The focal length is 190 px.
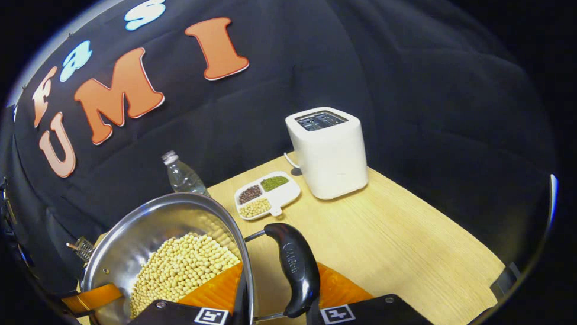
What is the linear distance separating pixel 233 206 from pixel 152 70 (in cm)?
56.3

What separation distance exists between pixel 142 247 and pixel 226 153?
0.49 m

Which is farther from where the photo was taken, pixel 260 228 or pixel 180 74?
pixel 180 74

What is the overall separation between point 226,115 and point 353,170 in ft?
1.51

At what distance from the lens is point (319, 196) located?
0.36 metres

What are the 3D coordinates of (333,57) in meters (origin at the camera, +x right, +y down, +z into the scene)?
(0.171, -0.432, 0.575)

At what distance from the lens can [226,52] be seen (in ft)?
1.68

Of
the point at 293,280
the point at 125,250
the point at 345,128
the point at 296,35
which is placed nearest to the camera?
the point at 293,280

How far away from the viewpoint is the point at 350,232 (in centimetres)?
27.5

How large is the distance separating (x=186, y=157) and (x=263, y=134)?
28.7 centimetres

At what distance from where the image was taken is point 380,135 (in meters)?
0.69

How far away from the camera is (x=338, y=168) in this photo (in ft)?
1.05

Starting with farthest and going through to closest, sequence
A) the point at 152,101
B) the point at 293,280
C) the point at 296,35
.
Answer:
1. the point at 296,35
2. the point at 152,101
3. the point at 293,280

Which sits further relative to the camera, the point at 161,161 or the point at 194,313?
the point at 161,161

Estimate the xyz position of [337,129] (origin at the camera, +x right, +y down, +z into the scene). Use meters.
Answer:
(0.079, -0.061, 0.296)

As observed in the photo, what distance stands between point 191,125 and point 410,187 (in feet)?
2.93

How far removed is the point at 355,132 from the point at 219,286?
0.29 metres

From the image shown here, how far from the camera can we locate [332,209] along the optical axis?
1.114ft

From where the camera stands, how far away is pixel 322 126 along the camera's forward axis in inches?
12.83

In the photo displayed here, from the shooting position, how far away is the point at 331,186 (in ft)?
1.10

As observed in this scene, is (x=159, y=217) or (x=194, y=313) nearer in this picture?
(x=194, y=313)

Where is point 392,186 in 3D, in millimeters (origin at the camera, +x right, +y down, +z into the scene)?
(214, 50, 343)

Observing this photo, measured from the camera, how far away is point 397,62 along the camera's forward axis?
1.530 ft
